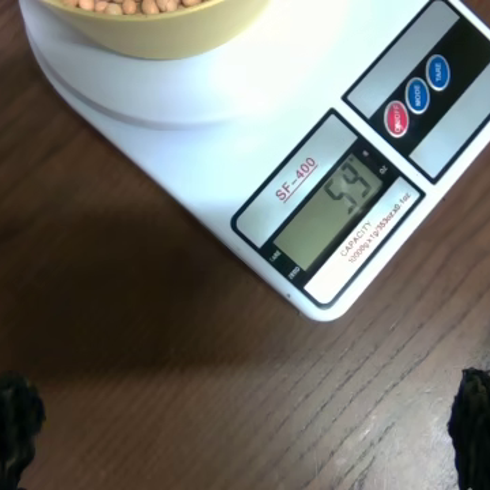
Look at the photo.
### Moving the small round pale yellow bowl at (174, 34) toward the display: is that a move to the left or to the right in this view?
Right.

### how far and which way, in camera directions (left/right, up/down, forward/back), is the display at (342, 198) from the scale at (308, 131)? Report lengths in inches.
Right by 0.6 in, then down by 1.1 in, then back by 0.0 in.

### Is the display wider than what fits between fingers that open to 0.3 in?
Yes.

### For the small round pale yellow bowl at (174, 34) to reach the display, which vertical direction in the image does it need to move?
Down.

